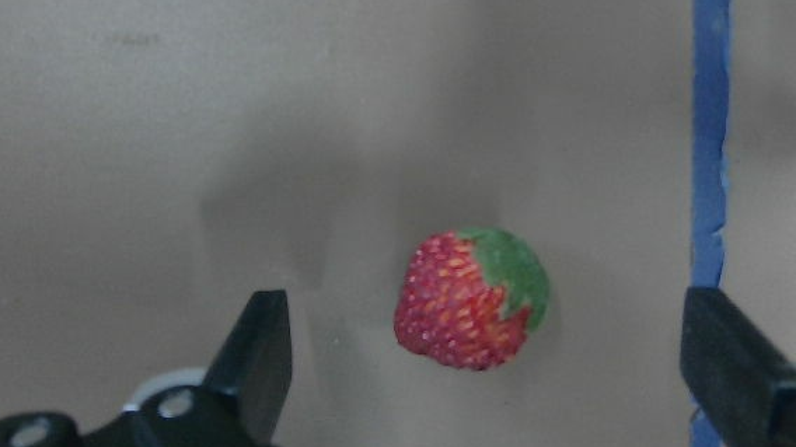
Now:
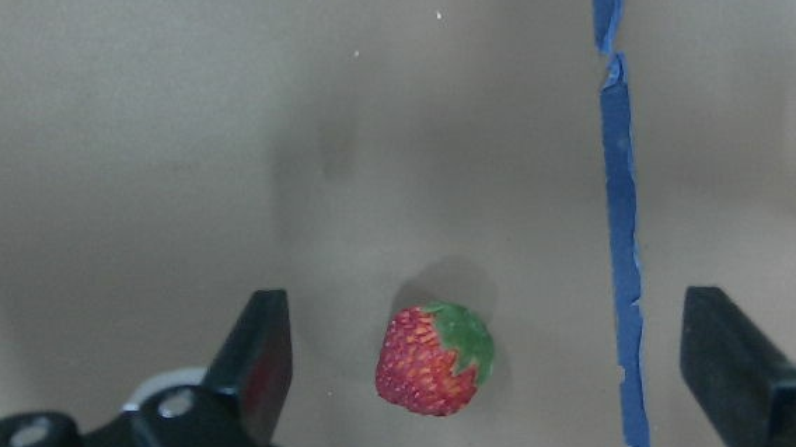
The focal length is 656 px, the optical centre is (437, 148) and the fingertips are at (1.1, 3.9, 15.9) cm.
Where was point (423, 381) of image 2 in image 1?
[460, 326]
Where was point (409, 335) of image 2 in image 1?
[442, 268]
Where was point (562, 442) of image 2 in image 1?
[619, 399]
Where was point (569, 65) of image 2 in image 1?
out of view
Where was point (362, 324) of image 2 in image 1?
[378, 254]
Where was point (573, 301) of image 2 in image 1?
[642, 229]
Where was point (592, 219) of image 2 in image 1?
[670, 126]
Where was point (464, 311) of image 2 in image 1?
[511, 238]
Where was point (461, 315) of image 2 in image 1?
[509, 243]
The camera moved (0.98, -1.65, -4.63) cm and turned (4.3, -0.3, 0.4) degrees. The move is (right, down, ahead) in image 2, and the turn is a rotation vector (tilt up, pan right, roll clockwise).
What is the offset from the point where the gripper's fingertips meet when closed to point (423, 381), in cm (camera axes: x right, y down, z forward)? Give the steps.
In image 1: (460, 326)
Lens distortion: small
Without the rotation = (460, 326) rotated by (-4.3, 0.3, -0.4) degrees = (465, 380)
Shift in x = 465 - 423 = 42 px
Pixels from centre = 465 - 437 = 28 px
Depth = (focal length · move right - pixels from centre · move ahead) / shift = (656 · 0.98 - 28 · (-4.63)) / 42 = (642.88 - (-129.64)) / 42 = 772.52 / 42 = 18.4 cm
Right of the camera = (x - centre x) · depth / focal length = (423 - 437) · 18.4 / 656 = -0.4 cm
Down from the camera = (y - centre y) · depth / focal length = (381 - 148) · 18.4 / 656 = 6.5 cm
Offset = (right, down, depth) - fingertips = (-0.4, 6.5, 18.4) - (1.1, 3.9, 15.9) = (-1.5, 2.6, 2.5) cm
Between the fingers? no
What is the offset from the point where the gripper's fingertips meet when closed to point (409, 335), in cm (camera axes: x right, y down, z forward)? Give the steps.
In image 1: (442, 268)
Lens distortion: small
Without the rotation = (442, 268) rotated by (-4.3, 0.3, -0.4) degrees = (447, 320)
Shift in x = 447 - 409 = 38 px
Pixels from centre = 447 - 437 = 10 px
Depth = (focal length · move right - pixels from centre · move ahead) / shift = (656 · 0.98 - 10 · (-4.63)) / 38 = (642.88 - (-46.3)) / 38 = 689.18 / 38 = 18.1 cm
Right of the camera = (x - centre x) · depth / focal length = (409 - 437) · 18.1 / 656 = -0.8 cm
Down from the camera = (y - centre y) · depth / focal length = (335 - 148) · 18.1 / 656 = 5.2 cm
Offset = (right, down, depth) - fingertips = (-0.8, 5.2, 18.1) - (1.1, 3.9, 15.9) = (-1.9, 1.3, 2.2) cm
Between the fingers? no
